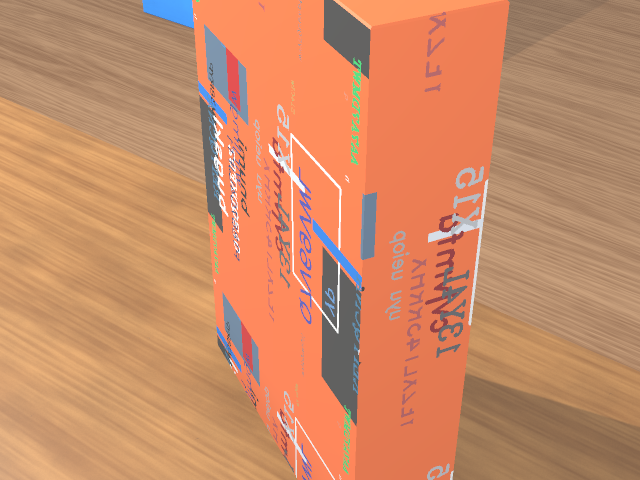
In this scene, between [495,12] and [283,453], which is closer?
[495,12]

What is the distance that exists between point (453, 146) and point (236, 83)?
0.452 ft

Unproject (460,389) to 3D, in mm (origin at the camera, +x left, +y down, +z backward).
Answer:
(-65, 69, -464)

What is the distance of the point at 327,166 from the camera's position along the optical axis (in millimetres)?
399

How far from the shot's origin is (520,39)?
261.5 cm

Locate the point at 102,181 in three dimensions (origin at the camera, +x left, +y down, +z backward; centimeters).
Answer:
(17.3, -4.7, -80.1)

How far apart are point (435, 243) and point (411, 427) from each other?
0.103 m

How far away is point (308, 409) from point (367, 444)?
0.055m

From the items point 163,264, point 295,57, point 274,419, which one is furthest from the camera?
point 163,264

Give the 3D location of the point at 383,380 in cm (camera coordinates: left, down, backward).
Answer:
(-2.8, 6.1, -43.6)

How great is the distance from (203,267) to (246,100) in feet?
0.851

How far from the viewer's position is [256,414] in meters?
0.594

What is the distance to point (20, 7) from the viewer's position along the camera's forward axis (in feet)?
9.098

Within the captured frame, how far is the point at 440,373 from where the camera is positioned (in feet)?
1.478

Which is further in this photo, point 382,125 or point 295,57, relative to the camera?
point 295,57

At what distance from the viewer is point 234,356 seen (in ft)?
2.004

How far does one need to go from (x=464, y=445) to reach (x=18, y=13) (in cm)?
245.9

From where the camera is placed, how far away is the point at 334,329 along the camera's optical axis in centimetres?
43.9

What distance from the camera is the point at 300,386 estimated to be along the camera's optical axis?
0.505 metres

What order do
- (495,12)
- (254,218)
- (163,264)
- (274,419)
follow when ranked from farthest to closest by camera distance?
(163,264) → (274,419) → (254,218) → (495,12)

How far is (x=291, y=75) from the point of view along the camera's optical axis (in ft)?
1.344

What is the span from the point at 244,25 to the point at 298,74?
0.058 meters

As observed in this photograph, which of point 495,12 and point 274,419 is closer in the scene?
point 495,12
